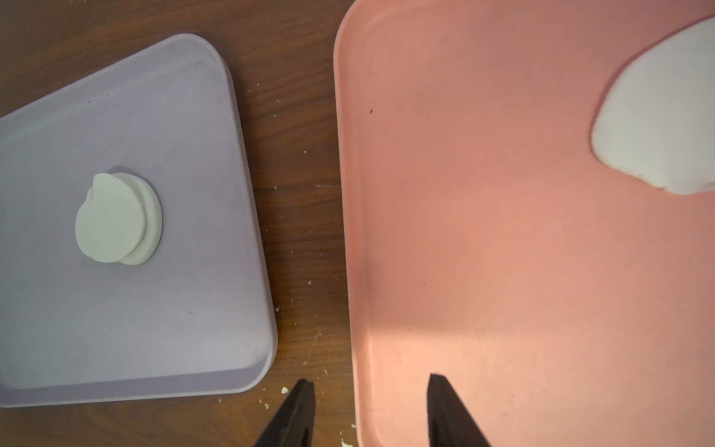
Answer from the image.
- Project the fingertip-to-dough at [654, 127] vector onto the approach axis: how long is it?
- 0.068 m
- To center the dough at [654, 127] on the gripper's axis, what sideways and vertical motion is required?
- 0.146 m to the right; 0.075 m up
- Describe the move, relative to the hand, that would put the fingertips at the pink tray at [532, 276].
- 0.096 m to the right; 0.005 m up; 0.049 m forward
